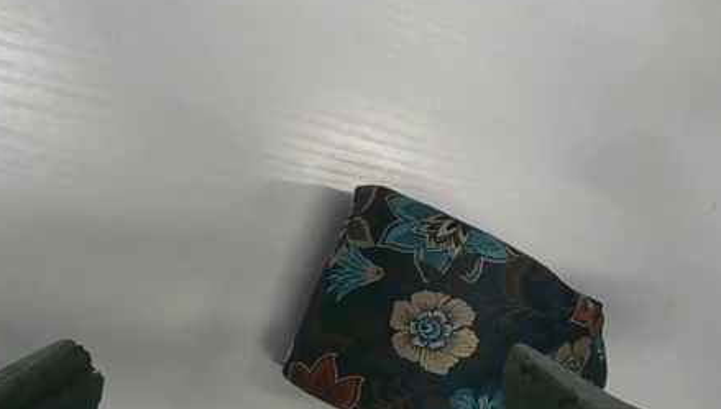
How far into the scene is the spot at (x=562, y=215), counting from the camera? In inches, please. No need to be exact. around 13 inches
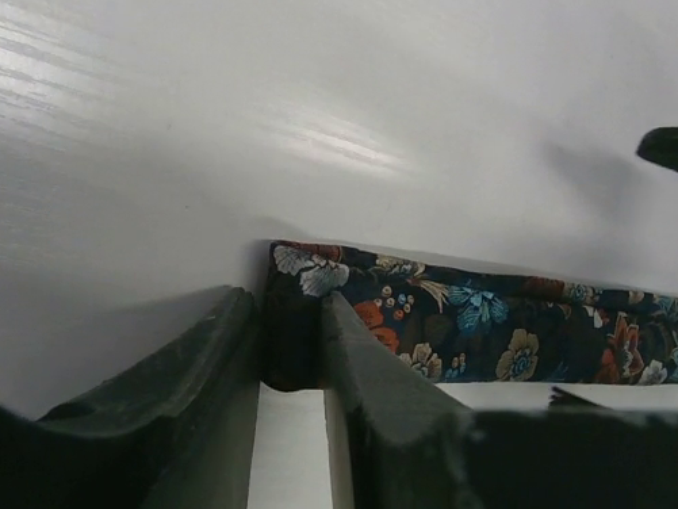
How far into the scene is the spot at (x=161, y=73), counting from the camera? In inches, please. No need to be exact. around 5 inches
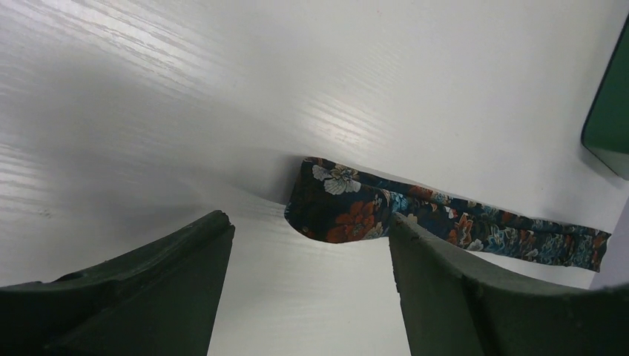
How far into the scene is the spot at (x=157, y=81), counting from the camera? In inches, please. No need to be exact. around 5 inches
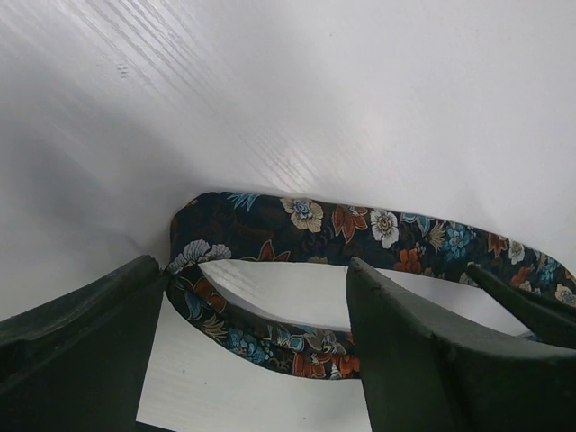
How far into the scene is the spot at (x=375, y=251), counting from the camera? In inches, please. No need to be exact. around 9 inches
